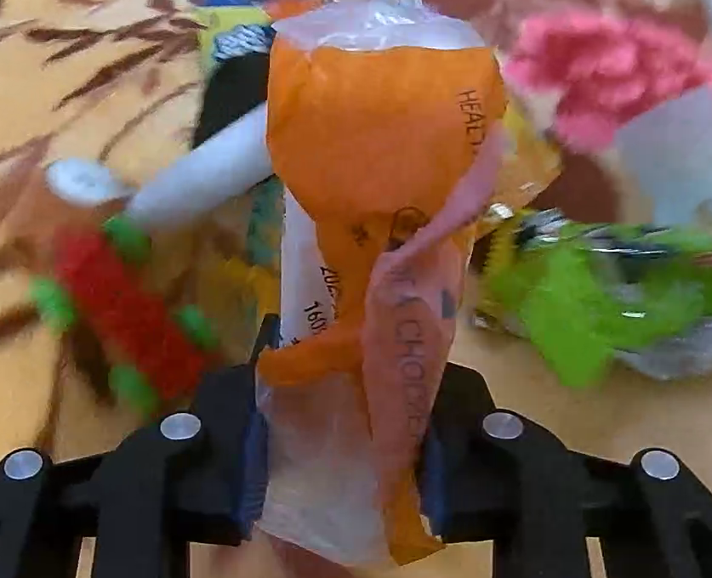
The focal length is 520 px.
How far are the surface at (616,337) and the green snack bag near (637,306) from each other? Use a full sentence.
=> The segment joining the surface at (616,337) and the green snack bag near (637,306) has a length of 0.6 inches.
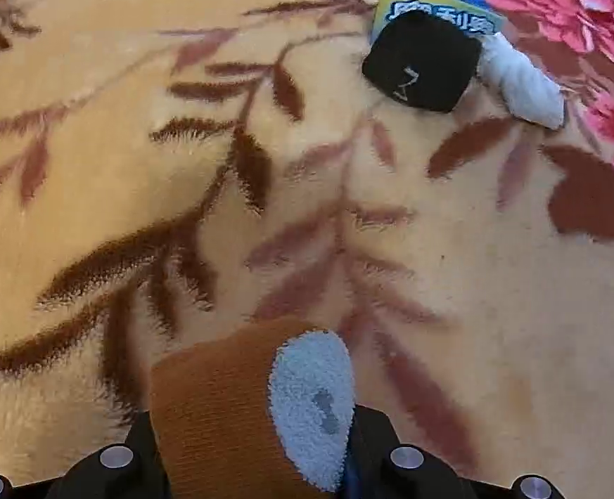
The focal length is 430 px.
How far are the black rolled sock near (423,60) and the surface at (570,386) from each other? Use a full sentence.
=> The segment joining the black rolled sock near (423,60) and the surface at (570,386) has a length of 6.8 inches.
